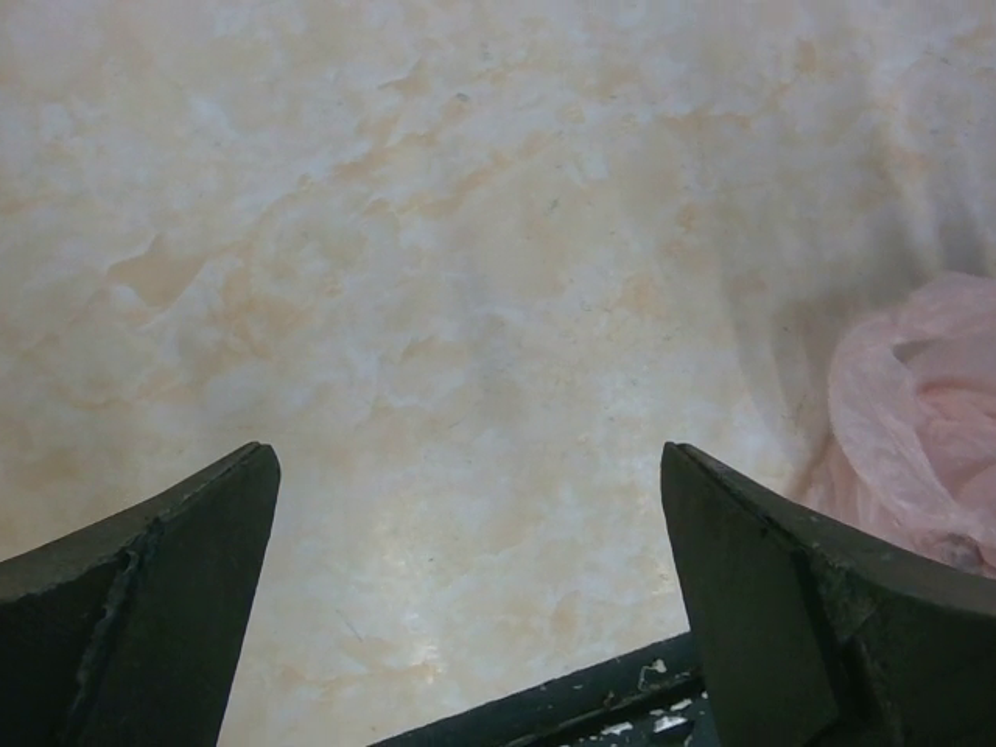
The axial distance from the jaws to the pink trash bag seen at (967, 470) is 0.105 metres.
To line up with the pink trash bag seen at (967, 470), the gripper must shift right.
